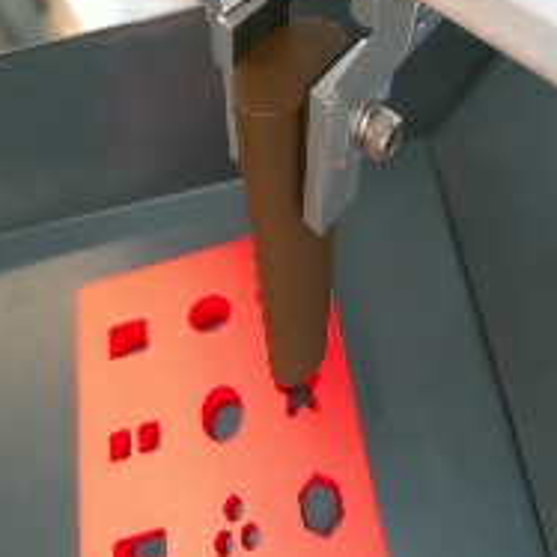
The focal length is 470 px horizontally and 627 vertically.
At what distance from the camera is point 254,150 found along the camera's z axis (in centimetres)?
12.6

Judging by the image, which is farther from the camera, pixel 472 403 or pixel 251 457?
pixel 472 403

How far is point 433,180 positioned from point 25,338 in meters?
0.448

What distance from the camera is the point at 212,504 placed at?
0.362 meters

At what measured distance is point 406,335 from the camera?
1.481 feet

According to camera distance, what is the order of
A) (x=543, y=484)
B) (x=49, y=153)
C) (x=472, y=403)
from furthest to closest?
(x=49, y=153) > (x=472, y=403) > (x=543, y=484)

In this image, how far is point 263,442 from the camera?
1.233 feet

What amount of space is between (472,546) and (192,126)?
0.384 metres

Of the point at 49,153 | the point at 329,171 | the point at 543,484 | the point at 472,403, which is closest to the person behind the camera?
the point at 329,171

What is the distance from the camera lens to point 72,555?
0.402m

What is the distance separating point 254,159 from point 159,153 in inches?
14.92

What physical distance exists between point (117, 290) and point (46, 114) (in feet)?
0.480

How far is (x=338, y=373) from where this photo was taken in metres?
0.391

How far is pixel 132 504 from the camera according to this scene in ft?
1.198

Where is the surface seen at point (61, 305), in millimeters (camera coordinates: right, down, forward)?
(-228, 21, 479)

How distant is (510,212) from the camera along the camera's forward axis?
1.419 ft

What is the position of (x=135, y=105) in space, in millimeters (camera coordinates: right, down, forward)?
(-139, -126, 445)

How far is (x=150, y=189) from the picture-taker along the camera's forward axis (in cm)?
50.6

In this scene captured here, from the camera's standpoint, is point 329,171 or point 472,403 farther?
point 472,403

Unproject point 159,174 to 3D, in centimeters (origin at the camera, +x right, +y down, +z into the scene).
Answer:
(-12.9, -8.5, 49.6)

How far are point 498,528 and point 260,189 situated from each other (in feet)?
1.196

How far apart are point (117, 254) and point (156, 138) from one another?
4.08 inches
